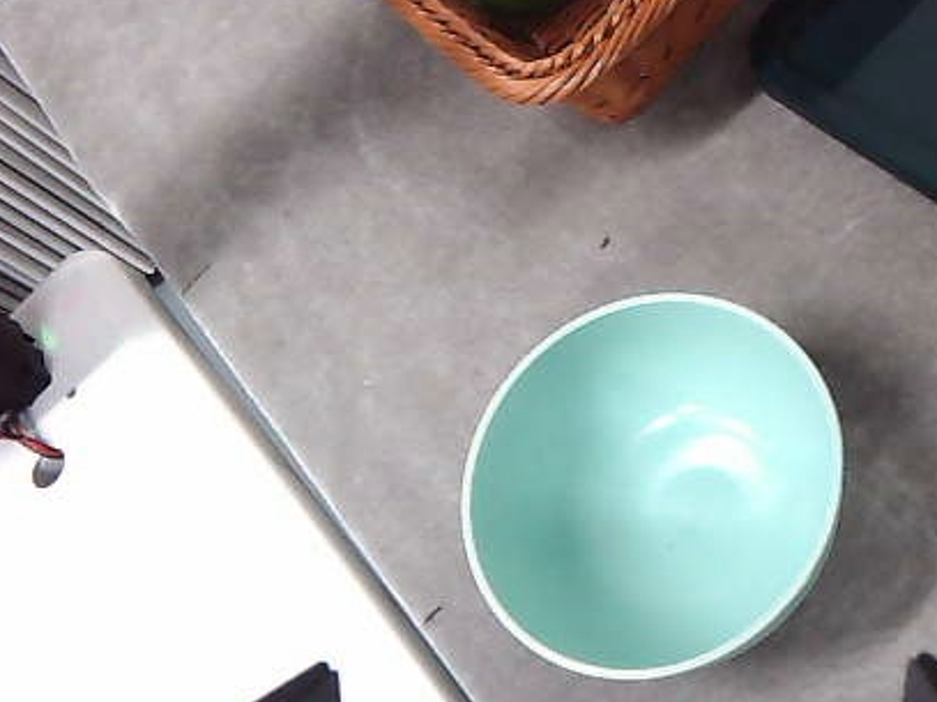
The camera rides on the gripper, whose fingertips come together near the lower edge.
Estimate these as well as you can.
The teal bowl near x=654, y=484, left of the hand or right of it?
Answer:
right
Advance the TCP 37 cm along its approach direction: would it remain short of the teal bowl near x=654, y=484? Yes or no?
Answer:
no
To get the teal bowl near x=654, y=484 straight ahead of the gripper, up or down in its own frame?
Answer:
down
